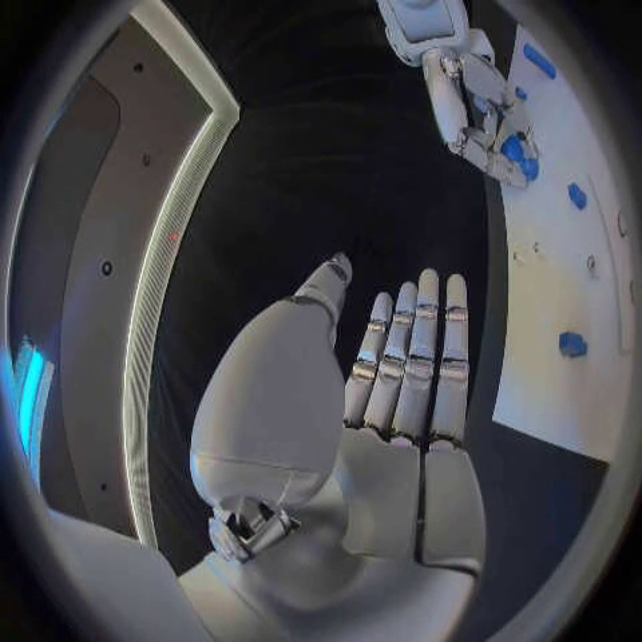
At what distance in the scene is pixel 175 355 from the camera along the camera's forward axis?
531mm

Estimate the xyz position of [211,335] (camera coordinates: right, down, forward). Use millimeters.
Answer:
(-344, 33, 499)

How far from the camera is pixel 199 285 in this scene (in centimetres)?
55.7

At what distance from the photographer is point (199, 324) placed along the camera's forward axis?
20.52 inches

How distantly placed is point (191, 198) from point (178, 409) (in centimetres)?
83.2

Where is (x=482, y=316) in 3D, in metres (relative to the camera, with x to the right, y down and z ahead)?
(0.255, -0.007, 0.228)

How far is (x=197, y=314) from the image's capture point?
20.99 inches

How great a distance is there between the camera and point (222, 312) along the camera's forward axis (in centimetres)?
50.3

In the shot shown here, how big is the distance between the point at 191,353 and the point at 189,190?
74.2 cm

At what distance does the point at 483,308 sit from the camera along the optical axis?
228 mm

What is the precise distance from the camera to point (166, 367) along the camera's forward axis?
535 mm

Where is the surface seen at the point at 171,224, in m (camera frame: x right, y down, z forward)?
(-0.771, -0.396, 0.680)

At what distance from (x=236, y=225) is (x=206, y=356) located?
1.221 feet

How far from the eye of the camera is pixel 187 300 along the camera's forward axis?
0.564m

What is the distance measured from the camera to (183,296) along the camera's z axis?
577 mm
